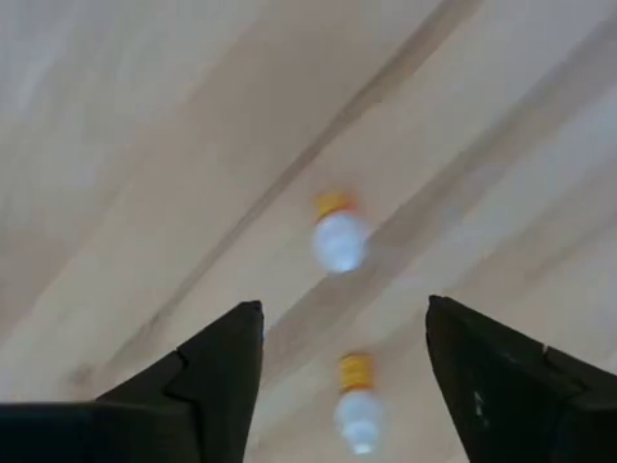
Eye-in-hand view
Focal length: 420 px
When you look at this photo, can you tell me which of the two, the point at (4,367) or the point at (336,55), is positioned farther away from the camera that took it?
the point at (4,367)

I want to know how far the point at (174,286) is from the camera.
about 0.202 m

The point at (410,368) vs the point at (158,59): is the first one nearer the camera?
no

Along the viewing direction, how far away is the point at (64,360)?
about 0.221 m

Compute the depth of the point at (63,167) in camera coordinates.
about 0.177 m

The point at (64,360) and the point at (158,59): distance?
about 0.167 m

